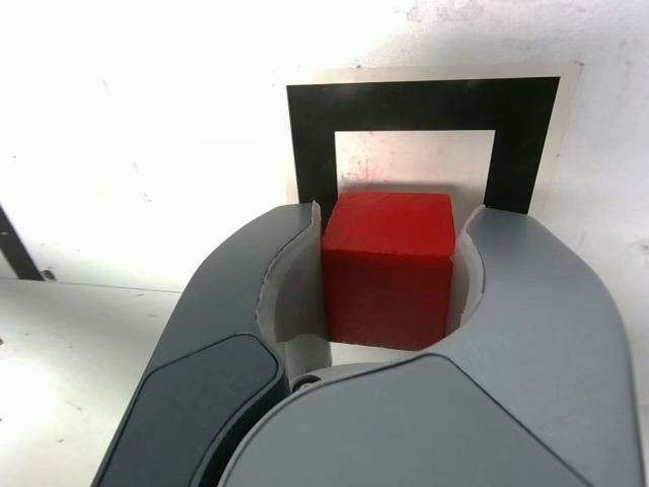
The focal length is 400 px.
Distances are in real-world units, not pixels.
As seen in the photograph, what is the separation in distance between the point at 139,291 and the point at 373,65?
181mm

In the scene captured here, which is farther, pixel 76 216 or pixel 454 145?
pixel 76 216

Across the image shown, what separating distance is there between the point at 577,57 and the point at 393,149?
67mm

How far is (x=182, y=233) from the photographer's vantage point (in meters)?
0.20

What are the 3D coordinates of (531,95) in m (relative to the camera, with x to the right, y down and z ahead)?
(0.075, -0.052, 0.139)

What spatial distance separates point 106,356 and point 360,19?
26.7 cm

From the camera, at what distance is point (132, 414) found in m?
0.06

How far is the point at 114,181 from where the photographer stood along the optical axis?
0.631 ft

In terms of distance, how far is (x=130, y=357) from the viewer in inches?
10.68

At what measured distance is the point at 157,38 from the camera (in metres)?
0.15

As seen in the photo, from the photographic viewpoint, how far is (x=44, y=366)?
0.984 ft

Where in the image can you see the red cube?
[386, 266]

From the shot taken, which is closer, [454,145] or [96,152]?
[454,145]

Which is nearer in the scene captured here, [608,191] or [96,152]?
[608,191]

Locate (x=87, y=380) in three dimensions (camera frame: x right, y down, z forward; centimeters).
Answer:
(-17.8, 10.4, 29.9)

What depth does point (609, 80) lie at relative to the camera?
0.434 feet

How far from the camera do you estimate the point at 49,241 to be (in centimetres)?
22.4

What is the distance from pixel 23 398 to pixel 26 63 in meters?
0.29
